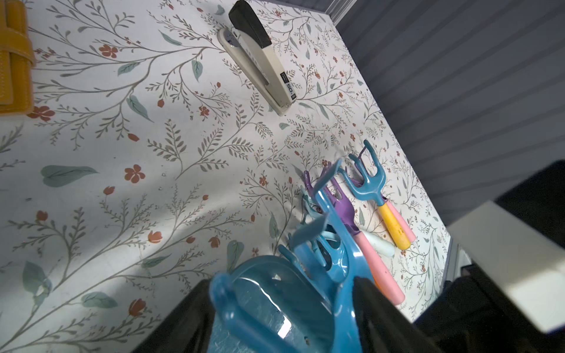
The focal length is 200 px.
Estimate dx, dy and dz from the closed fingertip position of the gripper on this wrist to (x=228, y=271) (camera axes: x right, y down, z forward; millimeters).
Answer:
(-56, 43, 112)

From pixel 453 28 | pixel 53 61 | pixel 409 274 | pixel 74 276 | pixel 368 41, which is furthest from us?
pixel 368 41

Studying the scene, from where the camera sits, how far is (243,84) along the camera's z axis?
30.2 cm

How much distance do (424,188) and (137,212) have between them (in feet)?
2.373

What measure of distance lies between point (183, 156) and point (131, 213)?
7.2 cm

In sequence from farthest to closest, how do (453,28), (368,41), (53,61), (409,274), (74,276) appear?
(368,41) > (453,28) > (409,274) > (53,61) > (74,276)

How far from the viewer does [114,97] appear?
0.654 ft

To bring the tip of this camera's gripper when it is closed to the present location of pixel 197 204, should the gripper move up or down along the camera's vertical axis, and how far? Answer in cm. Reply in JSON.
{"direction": "up", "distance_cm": 2.2}

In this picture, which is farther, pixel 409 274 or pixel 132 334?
pixel 409 274

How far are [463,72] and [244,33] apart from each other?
0.528m

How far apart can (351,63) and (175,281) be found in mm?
605

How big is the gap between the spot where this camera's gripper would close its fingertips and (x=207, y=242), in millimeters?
135

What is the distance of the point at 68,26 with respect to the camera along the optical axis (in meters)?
0.195

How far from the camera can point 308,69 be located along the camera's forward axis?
0.417 meters

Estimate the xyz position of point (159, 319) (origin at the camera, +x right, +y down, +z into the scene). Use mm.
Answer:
(-104, 113, 167)

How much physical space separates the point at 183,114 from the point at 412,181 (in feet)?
1.840

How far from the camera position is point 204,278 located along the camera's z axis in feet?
0.636

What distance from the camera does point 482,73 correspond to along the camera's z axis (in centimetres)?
45.2

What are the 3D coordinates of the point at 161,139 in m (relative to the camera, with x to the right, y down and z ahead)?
(-0.129, -0.037, 0.212)

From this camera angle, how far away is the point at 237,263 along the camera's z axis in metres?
0.215

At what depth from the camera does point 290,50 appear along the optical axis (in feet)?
1.316

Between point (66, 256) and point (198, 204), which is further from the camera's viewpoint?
point (198, 204)

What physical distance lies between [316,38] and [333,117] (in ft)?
0.690

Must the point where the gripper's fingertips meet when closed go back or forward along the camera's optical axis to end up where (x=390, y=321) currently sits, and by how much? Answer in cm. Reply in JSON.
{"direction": "back", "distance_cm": 2.9}

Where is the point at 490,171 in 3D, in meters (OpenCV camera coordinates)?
(0.529, -0.012, 0.501)

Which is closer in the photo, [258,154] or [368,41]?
[258,154]

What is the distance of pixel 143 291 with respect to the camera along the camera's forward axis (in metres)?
0.167
